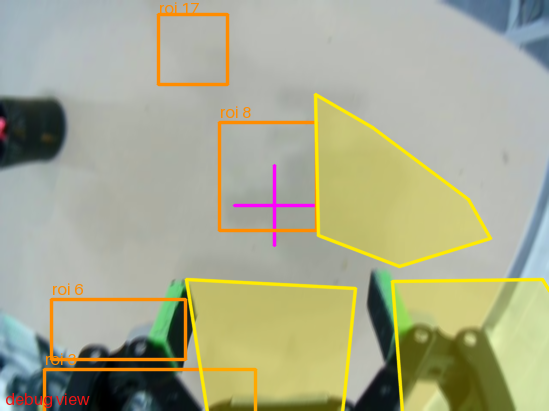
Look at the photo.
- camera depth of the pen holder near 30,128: 24 cm
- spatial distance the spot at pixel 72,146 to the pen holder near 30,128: 7 cm
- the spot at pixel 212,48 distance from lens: 28 cm
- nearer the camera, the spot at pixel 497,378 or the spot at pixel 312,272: The spot at pixel 497,378
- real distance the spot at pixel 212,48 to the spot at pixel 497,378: 33 cm
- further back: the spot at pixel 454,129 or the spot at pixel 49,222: The spot at pixel 49,222
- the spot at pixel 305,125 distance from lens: 29 cm
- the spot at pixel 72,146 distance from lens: 31 cm
